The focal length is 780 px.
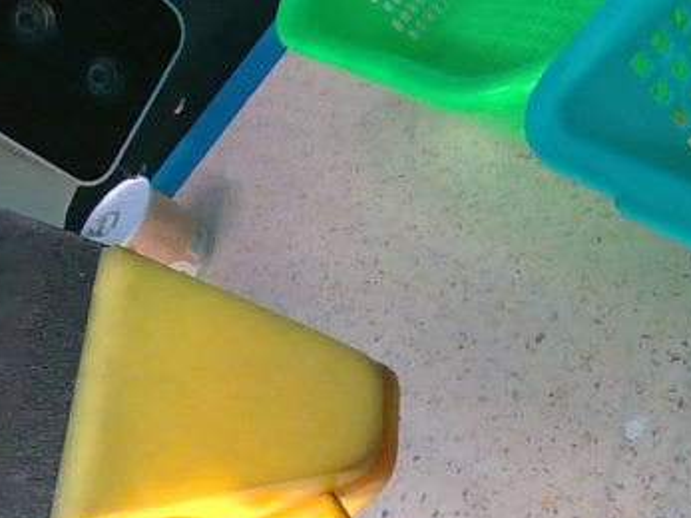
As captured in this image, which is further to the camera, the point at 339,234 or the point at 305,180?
the point at 305,180

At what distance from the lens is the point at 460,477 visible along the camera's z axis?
33.2 centimetres

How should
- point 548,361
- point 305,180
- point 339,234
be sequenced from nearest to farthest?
point 548,361, point 339,234, point 305,180

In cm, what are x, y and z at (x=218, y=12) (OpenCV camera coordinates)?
(-11.4, -22.0, 71.0)

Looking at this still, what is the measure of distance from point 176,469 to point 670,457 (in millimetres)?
243

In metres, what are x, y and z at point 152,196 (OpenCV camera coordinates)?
(-0.132, -0.042, 0.535)

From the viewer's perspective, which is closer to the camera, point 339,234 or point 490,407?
point 490,407

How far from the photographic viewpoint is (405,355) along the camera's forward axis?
1.283ft

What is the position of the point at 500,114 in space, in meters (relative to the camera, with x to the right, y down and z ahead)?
(0.062, -0.057, 0.311)

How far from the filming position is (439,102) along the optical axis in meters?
0.327

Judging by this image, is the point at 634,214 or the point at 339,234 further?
the point at 339,234

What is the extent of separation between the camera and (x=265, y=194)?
561 mm

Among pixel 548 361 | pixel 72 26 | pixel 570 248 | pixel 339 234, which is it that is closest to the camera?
pixel 72 26

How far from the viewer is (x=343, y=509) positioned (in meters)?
0.097

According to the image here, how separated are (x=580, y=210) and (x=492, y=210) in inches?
2.01

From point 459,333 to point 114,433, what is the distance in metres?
0.302

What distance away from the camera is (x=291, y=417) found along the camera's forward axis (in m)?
0.092

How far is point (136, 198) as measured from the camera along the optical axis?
542mm

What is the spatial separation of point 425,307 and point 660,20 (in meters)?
0.181

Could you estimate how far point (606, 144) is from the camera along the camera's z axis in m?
0.253

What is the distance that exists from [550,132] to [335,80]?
1.149 feet

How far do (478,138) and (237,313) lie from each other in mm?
371

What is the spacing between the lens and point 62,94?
0.154 meters
